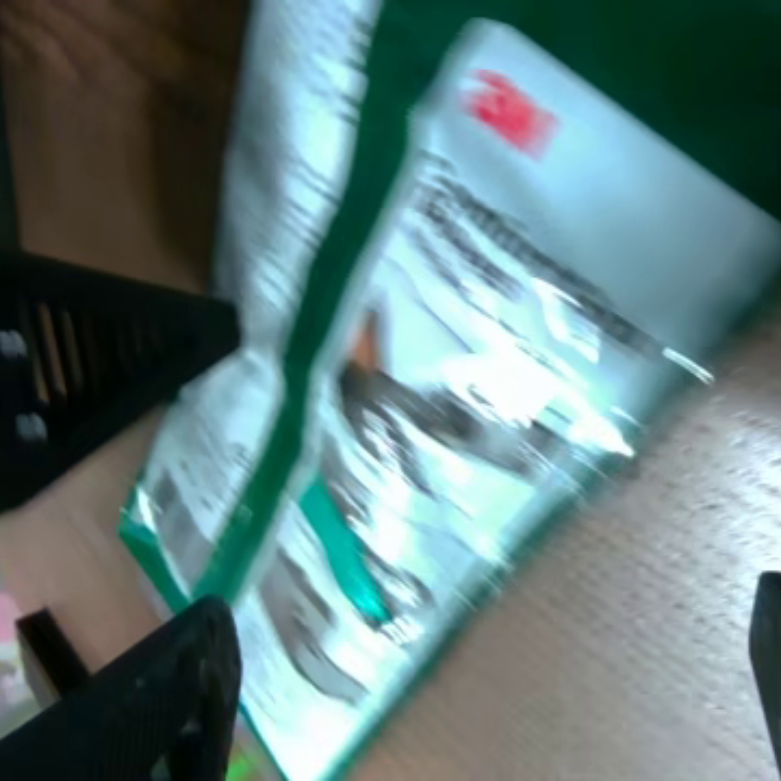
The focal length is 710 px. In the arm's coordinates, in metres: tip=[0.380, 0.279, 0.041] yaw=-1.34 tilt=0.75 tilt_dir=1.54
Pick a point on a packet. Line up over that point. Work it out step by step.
Packet: pixel (534, 181)
Where the gripper would land: (663, 524)
Error right in the picture: about -0.030 m
Error up in the picture: about 0.062 m
Picture right, in the arm's axes = (cos(yaw), sin(yaw)) = (cos(-1.34), sin(-1.34)) = (0.229, -0.973)
Picture up, in the arm's axes = (-sin(yaw), cos(yaw)) = (0.973, 0.229)
Move = error right * picture right + error up * picture up = -0.030 * (0.229, -0.973) + 0.062 * (0.973, 0.229) = (0.053, 0.043) m
Target = tip + move = (0.380, 0.279) + (0.053, 0.043) = (0.433, 0.322) m
Distance to move = sqrt(0.053^2 + 0.043^2) = 0.068 m
Lined up before the move (within 0.02 m)? 0.068 >= 0.02, so no
